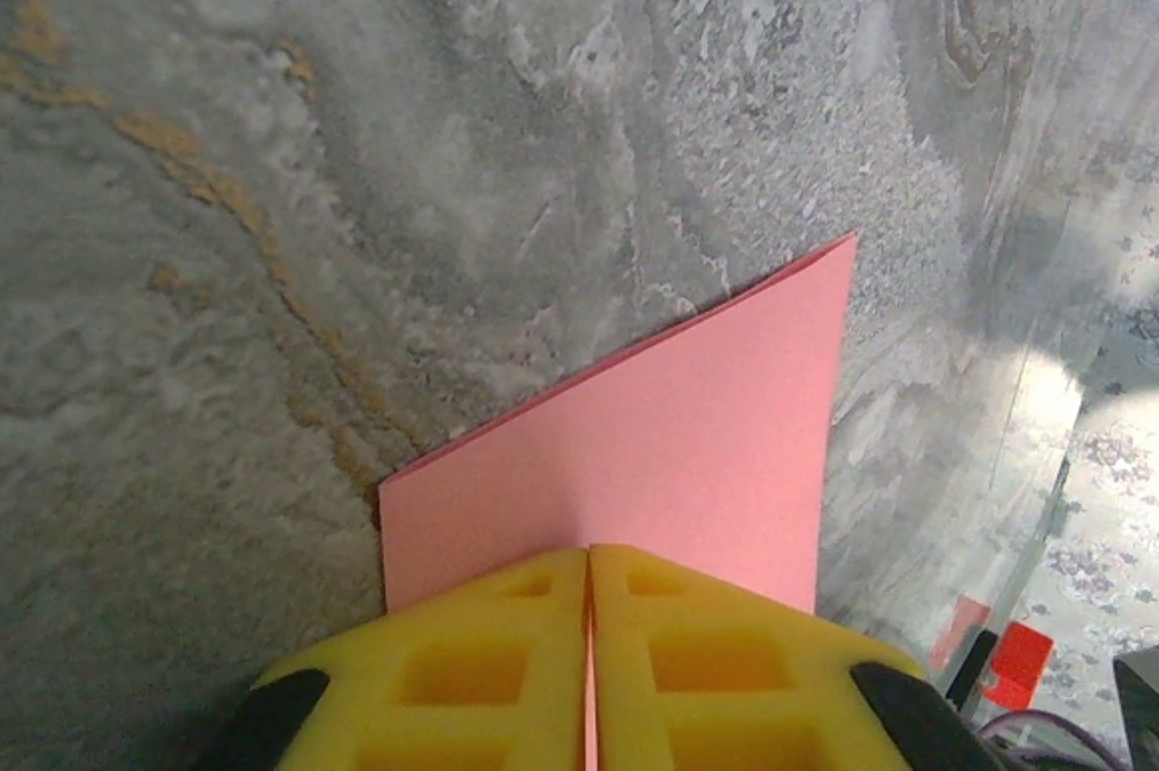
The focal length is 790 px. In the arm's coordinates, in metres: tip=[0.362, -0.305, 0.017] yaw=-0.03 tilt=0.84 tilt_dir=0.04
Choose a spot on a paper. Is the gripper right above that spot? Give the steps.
Paper: at (678, 450)
Where the gripper would land: (563, 575)
Error right in the picture ≈ 0.023 m
Error up in the picture ≈ 0.008 m
Picture right, in the arm's axes = (cos(yaw), sin(yaw)) = (cos(-0.03), sin(-0.03)) = (1.000, -0.030)
Picture up, in the arm's axes = (-sin(yaw), cos(yaw)) = (0.030, 1.000)
Move = error right · picture right + error up · picture up = 0.023 · (1.000, -0.030) + 0.008 · (0.030, 1.000) = (0.023, 0.007) m
Goal = tip + move = (0.362, -0.305) + (0.023, 0.007) = (0.385, -0.298) m
Length of the move = √(0.023² + 0.007²) = 0.024 m
Lined up (within 0.02 m)? 0.024 ≥ 0.02, so no
